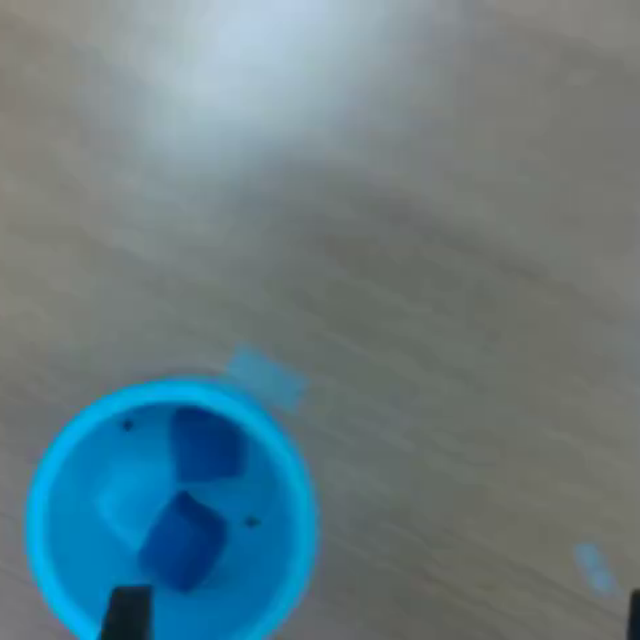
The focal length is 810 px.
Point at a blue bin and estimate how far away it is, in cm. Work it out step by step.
Position in the image: (66, 460)
Endpoints: (28, 495), (314, 495)
Size in the image = 314 - 28 = 286 px
Physical size ~ 9.6 cm
Depth = focal length * physical size / size in the image = 810 * 9.6 / 286 = 27.2 cm
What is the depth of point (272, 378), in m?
0.340
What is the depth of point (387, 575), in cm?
34.8
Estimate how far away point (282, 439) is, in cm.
27.1
